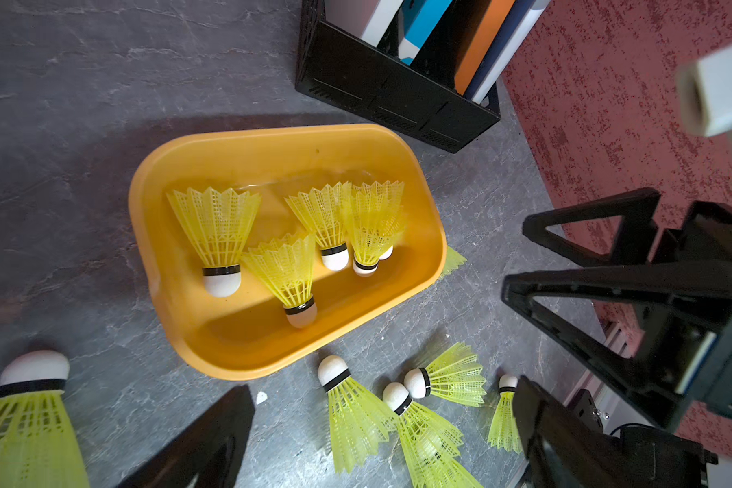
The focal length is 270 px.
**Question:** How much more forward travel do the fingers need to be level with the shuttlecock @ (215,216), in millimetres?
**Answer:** ~125 millimetres

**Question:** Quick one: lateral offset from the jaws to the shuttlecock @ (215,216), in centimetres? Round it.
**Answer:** left by 12 centimetres

